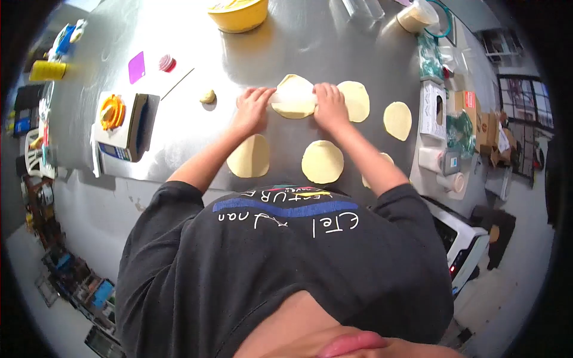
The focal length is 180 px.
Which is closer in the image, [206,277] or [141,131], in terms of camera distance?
[206,277]

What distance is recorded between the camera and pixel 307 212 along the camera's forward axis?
0.735 ft

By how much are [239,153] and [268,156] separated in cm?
8.0

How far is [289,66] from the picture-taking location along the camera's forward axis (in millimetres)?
519

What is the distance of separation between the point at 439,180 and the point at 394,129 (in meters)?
0.404

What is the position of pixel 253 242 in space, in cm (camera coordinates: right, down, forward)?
(-2.7, 6.2, 18.0)

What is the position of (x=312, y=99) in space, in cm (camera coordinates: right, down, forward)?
(8.6, -22.2, 45.0)

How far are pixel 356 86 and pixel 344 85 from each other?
0.038 metres

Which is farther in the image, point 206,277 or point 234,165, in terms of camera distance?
point 234,165

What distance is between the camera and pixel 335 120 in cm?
36.7

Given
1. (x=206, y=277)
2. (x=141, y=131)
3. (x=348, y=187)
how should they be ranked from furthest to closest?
1. (x=348, y=187)
2. (x=141, y=131)
3. (x=206, y=277)

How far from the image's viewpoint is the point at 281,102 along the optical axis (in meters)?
0.442

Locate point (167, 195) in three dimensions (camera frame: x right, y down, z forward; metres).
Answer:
(-0.190, 0.021, 0.264)

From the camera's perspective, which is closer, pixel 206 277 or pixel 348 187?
pixel 206 277

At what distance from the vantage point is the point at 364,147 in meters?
0.350

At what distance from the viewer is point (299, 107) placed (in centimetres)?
44.8

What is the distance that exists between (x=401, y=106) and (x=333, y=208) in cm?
48.0

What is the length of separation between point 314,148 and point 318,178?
83mm

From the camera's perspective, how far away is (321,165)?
19.28 inches

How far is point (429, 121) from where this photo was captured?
0.479m

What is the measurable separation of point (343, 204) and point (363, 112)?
0.355 m

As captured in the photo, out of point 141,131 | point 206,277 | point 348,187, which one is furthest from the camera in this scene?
point 348,187

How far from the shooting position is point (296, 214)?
22.4 centimetres
